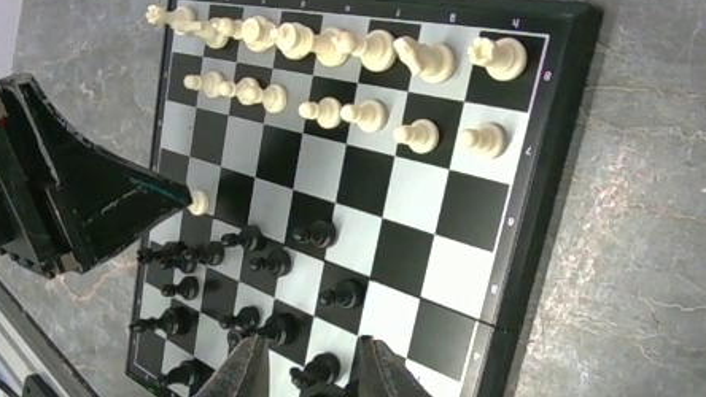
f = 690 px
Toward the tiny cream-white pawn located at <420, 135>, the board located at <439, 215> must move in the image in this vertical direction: up.
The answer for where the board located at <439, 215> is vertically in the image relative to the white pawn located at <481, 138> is down.
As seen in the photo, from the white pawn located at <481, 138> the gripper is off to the left.
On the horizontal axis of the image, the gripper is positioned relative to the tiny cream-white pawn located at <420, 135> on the left.
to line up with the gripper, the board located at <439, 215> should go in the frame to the left.
